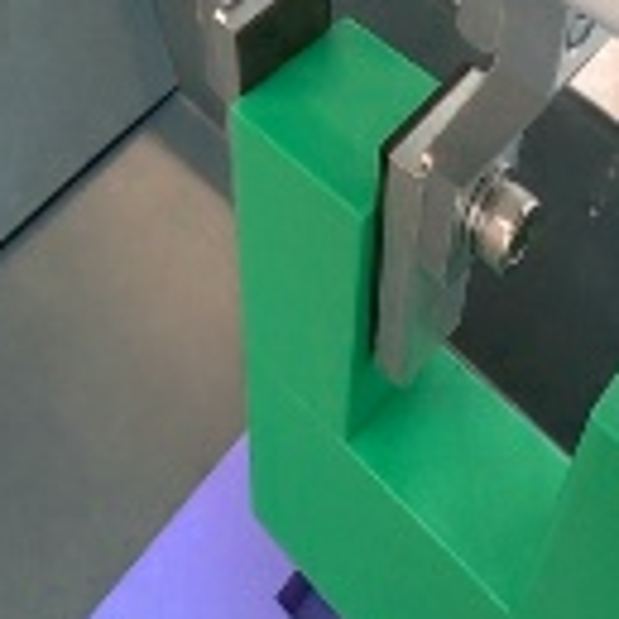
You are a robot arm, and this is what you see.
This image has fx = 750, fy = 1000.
Point (31,88) to point (93,352), how far? [cm] Number only.
Answer:
16.0
In terms of depth, which comes first from the camera: point (381,443) or point (309,554)?
Answer:
point (381,443)
What distance is point (424,203) from the camera at? [cm] Number only.
Answer:
11.4
